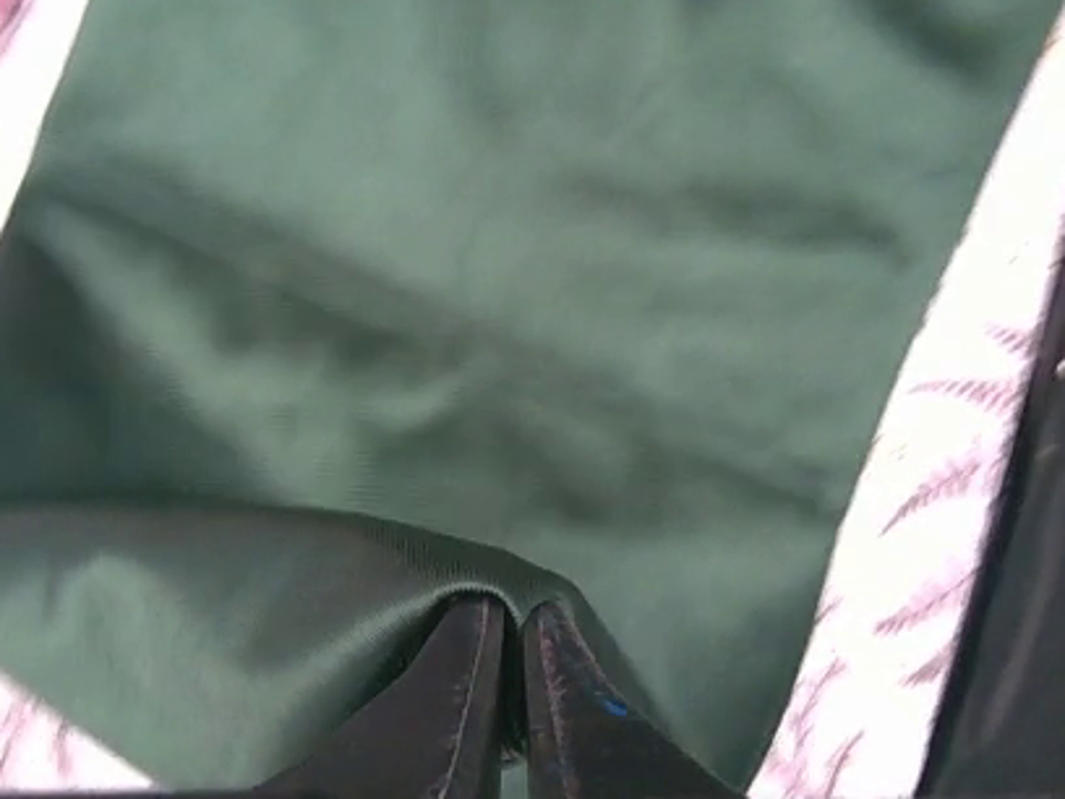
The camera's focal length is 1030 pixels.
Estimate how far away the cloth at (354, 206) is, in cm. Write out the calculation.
Actual size ≈ 23.9 cm
Opposite edges: (58, 87), (874, 415)
Size in the image = sqrt((874 - 58)^2 + (415 - 87)^2) = 879 px
Depth = focal length * actual size / size in the image = 1030 * 23.9 / 879 = 28.0 cm
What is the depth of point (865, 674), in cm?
31.2
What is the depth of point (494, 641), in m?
0.126
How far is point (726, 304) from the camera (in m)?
0.288
